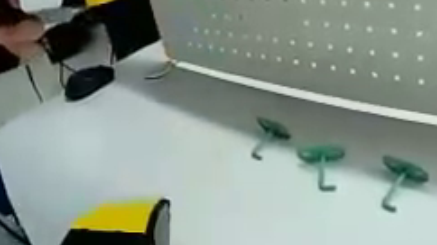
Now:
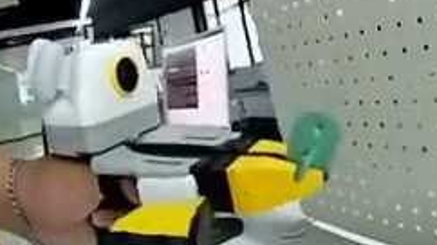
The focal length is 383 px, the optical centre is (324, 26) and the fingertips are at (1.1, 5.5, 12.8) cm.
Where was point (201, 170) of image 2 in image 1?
out of view
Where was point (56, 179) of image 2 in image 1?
out of view
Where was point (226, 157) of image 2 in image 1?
out of view
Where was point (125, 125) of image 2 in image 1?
out of view
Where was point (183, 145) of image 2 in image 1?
out of view
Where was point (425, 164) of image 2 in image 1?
[285, 14]
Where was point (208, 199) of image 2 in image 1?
out of view
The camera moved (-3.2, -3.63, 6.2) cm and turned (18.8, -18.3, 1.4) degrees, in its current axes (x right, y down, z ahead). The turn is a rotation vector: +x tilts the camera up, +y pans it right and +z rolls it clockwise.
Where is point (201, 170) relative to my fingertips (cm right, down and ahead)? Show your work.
Match in image 1: out of view, so can't triangulate
Depth ≈ 17.9 cm
Right of the camera ≈ -6.3 cm
Down from the camera ≈ 7.4 cm
Offset = (right, down, depth) - fingertips = (-6.3, 7.4, 17.9) - (1.1, 5.5, 12.8) = (-7.4, 1.9, 5.1) cm
Between the fingers? no
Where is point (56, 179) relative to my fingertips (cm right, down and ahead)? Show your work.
Match in image 1: out of view, so can't triangulate
Depth ≈ 18.0 cm
Right of the camera ≈ -16.6 cm
Down from the camera ≈ 9.5 cm
Offset = (right, down, depth) - fingertips = (-16.6, 9.5, 18.0) - (1.1, 5.5, 12.8) = (-17.7, 4.0, 5.2) cm
Between the fingers? no
